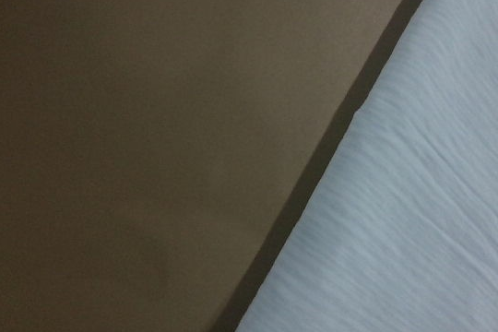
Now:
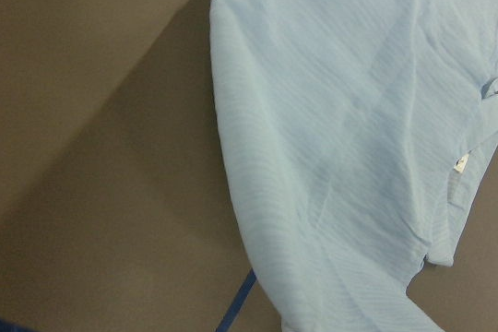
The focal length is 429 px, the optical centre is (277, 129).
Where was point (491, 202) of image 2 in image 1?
out of view
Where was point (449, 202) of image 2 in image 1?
out of view
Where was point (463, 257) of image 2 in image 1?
out of view
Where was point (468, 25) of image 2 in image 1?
out of view
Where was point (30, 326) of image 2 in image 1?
out of view
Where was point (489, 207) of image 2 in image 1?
out of view
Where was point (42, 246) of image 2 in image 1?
out of view
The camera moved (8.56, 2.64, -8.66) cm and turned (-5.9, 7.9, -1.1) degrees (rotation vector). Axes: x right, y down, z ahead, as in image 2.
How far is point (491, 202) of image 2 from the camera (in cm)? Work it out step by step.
Same point in image 1: out of view, so can't triangulate
Depth by eye ≈ 52.4 cm
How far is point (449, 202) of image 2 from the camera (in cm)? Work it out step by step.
Same point in image 1: out of view, so can't triangulate
Depth by eye ≈ 47.0 cm
